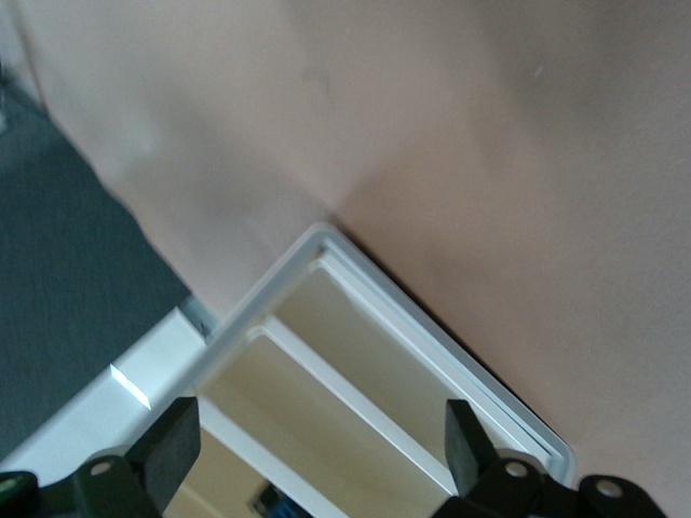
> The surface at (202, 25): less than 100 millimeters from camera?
no
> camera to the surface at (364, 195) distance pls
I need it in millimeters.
286 millimeters
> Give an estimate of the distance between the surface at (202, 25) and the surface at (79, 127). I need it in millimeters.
362 millimeters
